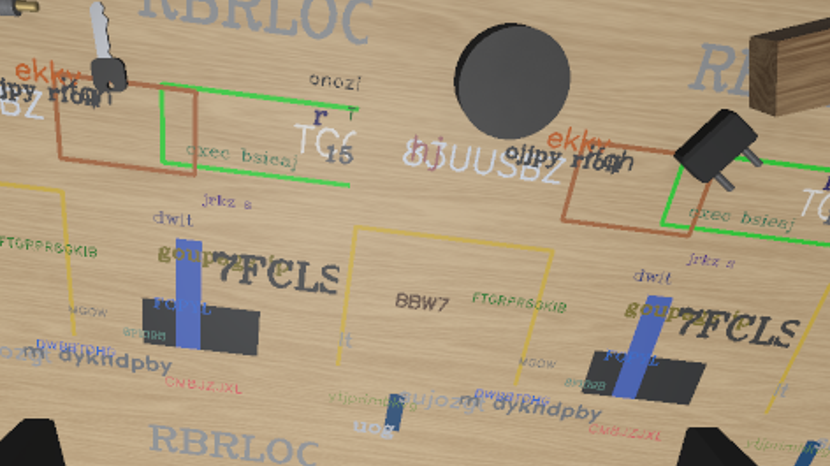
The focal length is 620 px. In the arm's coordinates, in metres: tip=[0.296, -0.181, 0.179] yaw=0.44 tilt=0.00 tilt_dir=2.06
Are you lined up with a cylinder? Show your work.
Cylinder: pixel (512, 80)
Where the gripper would land: (371, 107)
Offset right in the image: about 0.073 m
Offset up in the image: about 0.019 m
Image right, in the arm's axes = (cos(yaw), sin(yaw)) = (cos(0.44), sin(0.44)) = (0.905, 0.426)
Image up, in the arm's axes = (-sin(yaw), cos(yaw)) = (-0.426, 0.905)
Move = offset right * image right + offset up * image up = 0.073 * (0.905, 0.426) + 0.019 * (-0.426, 0.905) = (0.058, 0.048) m
New position = tip + move = (0.296, -0.181) + (0.058, 0.048) = (0.354, -0.133) m
Length of the move = sqrt(0.058^2 + 0.048^2) = 0.075 m
Lined up (within 0.02 m)? 0.075 >= 0.02, so no
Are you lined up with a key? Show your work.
Key: pixel (106, 62)
Where the gripper would land: (371, 107)
Offset right in the image: about -0.145 m
Offset up in the image: about 0.024 m
Image right, in the arm's axes = (cos(yaw), sin(yaw)) = (cos(0.44), sin(0.44)) = (0.905, 0.426)
Image up, in the arm's axes = (-sin(yaw), cos(yaw)) = (-0.426, 0.905)
Move = offset right * image right + offset up * image up = -0.145 * (0.905, 0.426) + 0.024 * (-0.426, 0.905) = (-0.141, -0.040) m
New position = tip + move = (0.296, -0.181) + (-0.141, -0.040) = (0.155, -0.221) m
Length of the move = sqrt((-0.141)^2 + (-0.040)^2) = 0.147 m
Lined up (within 0.02 m)? 0.147 >= 0.02, so no
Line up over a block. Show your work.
Block: pixel (808, 65)
Where the gripper would land: (371, 107)
Offset right in the image: about 0.219 m
Offset up in the image: about 0.028 m
Image right, in the arm's axes = (cos(yaw), sin(yaw)) = (cos(0.44), sin(0.44)) = (0.905, 0.426)
Image up, in the arm's axes = (-sin(yaw), cos(yaw)) = (-0.426, 0.905)
Move = offset right * image right + offset up * image up = 0.219 * (0.905, 0.426) + 0.028 * (-0.426, 0.905) = (0.186, 0.119) m
New position = tip + move = (0.296, -0.181) + (0.186, 0.119) = (0.482, -0.062) m
Length of the move = sqrt(0.186^2 + 0.119^2) = 0.221 m
Lined up before moving (within 0.02 m)? 0.221 >= 0.02, so no
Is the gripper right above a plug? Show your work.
Plug: pixel (718, 148)
Where the gripper would land: (371, 107)
Offset right in the image: about 0.191 m
Offset up in the image: about -0.018 m
Image right, in the arm's axes = (cos(yaw), sin(yaw)) = (cos(0.44), sin(0.44)) = (0.905, 0.426)
Image up, in the arm's axes = (-sin(yaw), cos(yaw)) = (-0.426, 0.905)
Move = offset right * image right + offset up * image up = 0.191 * (0.905, 0.426) + (-0.018) * (-0.426, 0.905) = (0.181, 0.065) m
New position = tip + move = (0.296, -0.181) + (0.181, 0.065) = (0.477, -0.116) m
Length of the move = sqrt(0.181^2 + 0.065^2) = 0.192 m
Lined up (within 0.02 m)? 0.192 >= 0.02, so no
